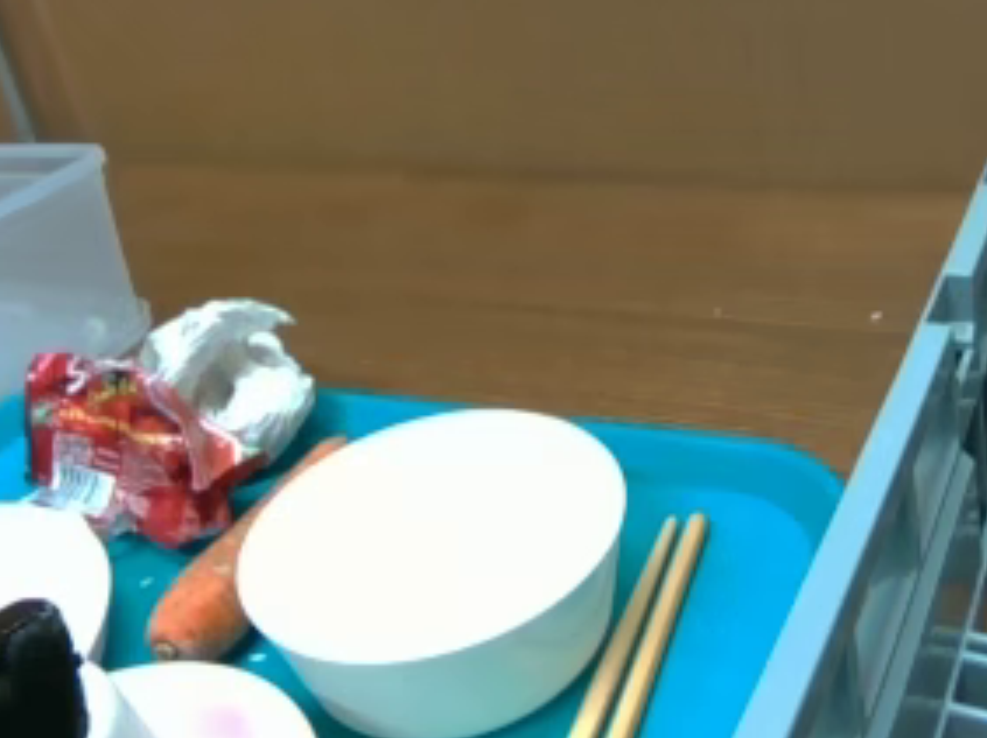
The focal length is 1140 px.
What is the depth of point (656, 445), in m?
0.434
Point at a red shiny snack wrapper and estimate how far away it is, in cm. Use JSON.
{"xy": [131, 463], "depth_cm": 45.5}
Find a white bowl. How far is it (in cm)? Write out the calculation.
Position in the image: (428, 564)
Opposite edges: (296, 667), (617, 467)
Apparent size = sqrt((617 - 296)^2 + (667 - 467)^2) = 378 px
Physical size ≈ 10.9 cm
Distance = focal length * physical size / apparent size = 1140 * 10.9 / 378 = 32.9 cm
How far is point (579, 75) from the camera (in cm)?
71.1
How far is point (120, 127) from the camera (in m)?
0.946
